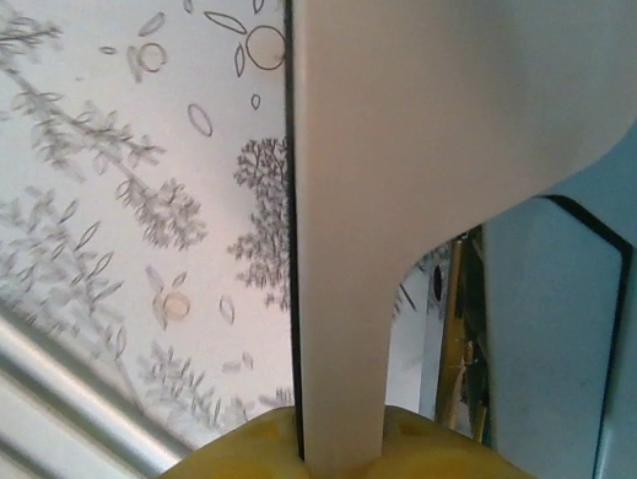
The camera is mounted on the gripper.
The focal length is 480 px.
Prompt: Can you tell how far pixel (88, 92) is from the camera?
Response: 0.112 meters.

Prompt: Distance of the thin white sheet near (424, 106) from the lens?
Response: 0.052 meters.

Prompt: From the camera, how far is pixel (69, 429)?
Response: 0.153 meters.

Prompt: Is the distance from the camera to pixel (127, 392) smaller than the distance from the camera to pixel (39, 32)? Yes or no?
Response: No.

